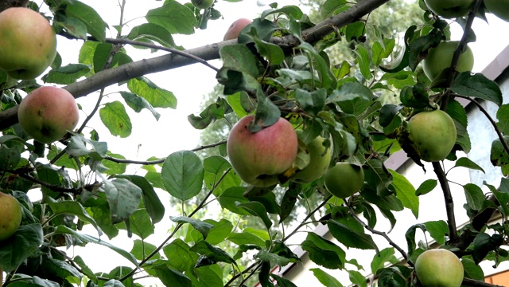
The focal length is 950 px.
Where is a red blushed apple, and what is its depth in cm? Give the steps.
Pixel: (262, 151)
Edge pixels: (230, 158), (297, 143)
Size in the image = √((297 − 230)² + (158 − 143)²) = 69 px
Actual size ≈ 6.4 cm
Depth = focal length × actual size ÷ size in the image = 950 × 6.4 ÷ 69 = 88.1 cm
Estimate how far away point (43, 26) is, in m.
0.93
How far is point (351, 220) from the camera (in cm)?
123.0
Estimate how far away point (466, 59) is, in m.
1.08
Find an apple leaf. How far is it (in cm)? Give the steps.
Pixel: (351, 236)
Edge pixels: (327, 225), (378, 249)
Size in the image = √((378 − 327)² + (249 − 225)²) = 56 px
Actual size ≈ 6.9 cm
Depth = focal length × actual size ÷ size in the image = 950 × 6.9 ÷ 56 = 117.1 cm
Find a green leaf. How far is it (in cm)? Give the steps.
Pixel: (96, 241)
Edge pixels: (56, 227), (137, 261)
Size in the image = √((137 − 56)² + (261 − 227)²) = 88 px
Actual size ≈ 9.8 cm
Depth = focal length × actual size ÷ size in the image = 950 × 9.8 ÷ 88 = 105.8 cm
